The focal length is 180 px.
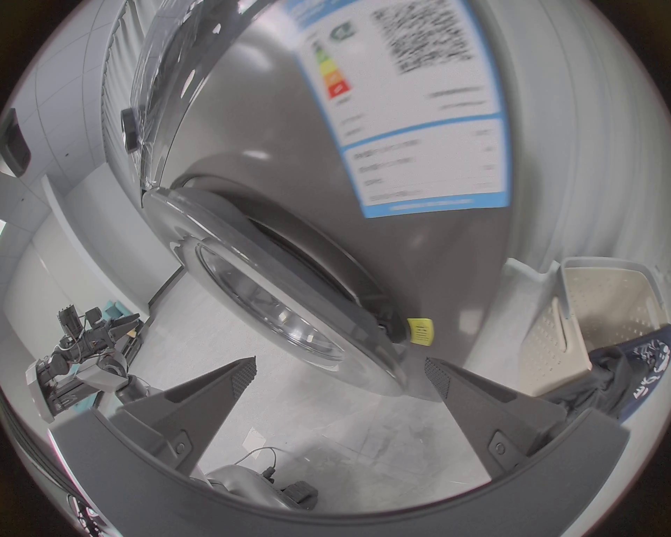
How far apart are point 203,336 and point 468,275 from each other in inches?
60.44

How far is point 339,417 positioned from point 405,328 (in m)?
0.559

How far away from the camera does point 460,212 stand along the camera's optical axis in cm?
6.5

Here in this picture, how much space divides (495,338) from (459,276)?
635 millimetres

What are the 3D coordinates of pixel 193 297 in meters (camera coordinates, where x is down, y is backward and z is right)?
(0.303, -1.595, -1.499)

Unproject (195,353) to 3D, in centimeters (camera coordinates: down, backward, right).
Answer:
(59.4, -100.2, -97.8)

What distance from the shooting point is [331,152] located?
0.070 meters

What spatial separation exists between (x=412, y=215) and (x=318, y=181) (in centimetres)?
4.8

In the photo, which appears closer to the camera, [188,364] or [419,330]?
[419,330]

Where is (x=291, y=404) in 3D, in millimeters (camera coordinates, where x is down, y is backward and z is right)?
(518, -585, -171)

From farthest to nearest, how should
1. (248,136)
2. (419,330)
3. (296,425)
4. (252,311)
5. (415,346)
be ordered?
(296,425) → (252,311) → (415,346) → (419,330) → (248,136)

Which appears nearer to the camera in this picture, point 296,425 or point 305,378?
point 296,425

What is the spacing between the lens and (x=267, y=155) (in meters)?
0.083

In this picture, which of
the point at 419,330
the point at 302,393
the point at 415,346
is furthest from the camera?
the point at 302,393

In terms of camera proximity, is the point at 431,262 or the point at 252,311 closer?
the point at 431,262

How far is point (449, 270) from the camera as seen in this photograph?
88mm

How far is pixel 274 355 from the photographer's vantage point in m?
0.790

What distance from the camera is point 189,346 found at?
109.3cm

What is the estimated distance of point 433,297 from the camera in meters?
0.109

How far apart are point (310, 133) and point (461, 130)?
0.059 metres

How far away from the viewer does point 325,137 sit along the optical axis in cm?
6.6

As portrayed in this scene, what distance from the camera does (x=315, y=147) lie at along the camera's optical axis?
0.072 metres

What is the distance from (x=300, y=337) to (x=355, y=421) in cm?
35.9
